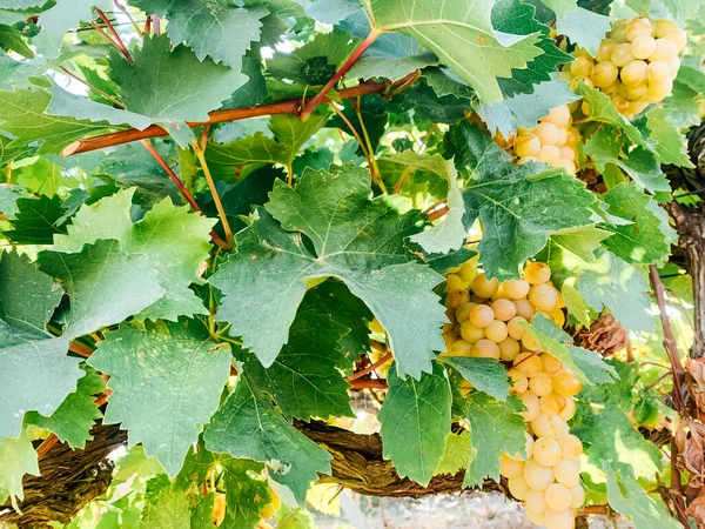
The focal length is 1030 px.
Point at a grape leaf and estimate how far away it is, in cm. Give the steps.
Pixel: (337, 254)
Endpoints: (229, 256), (438, 282)
Span in the image = sqrt((438 - 229)^2 + (282 - 256)^2) = 211 px
Physical span: about 13.4 cm
Distance = focal length * physical span / span in the image = 1030 * 13.4 / 211 = 65.4 cm
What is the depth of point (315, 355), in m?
0.681
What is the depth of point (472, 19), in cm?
60.3
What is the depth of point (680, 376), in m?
0.867
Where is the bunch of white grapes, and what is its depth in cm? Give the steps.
Pixel: (632, 64)
Endpoints: (573, 85), (686, 38)
Span in the image = sqrt((686 - 573)^2 + (85 - 38)^2) = 122 px
Physical span: about 9.5 cm
Distance = focal length * physical span / span in the image = 1030 * 9.5 / 122 = 80.2 cm
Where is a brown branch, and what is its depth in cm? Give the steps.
Pixel: (212, 119)
Endpoints: (61, 152), (388, 84)
Span in the image = sqrt((388 - 61)^2 + (152 - 84)^2) = 334 px
Physical span: about 22.0 cm
Distance = focal length * physical span / span in the image = 1030 * 22.0 / 334 = 67.8 cm
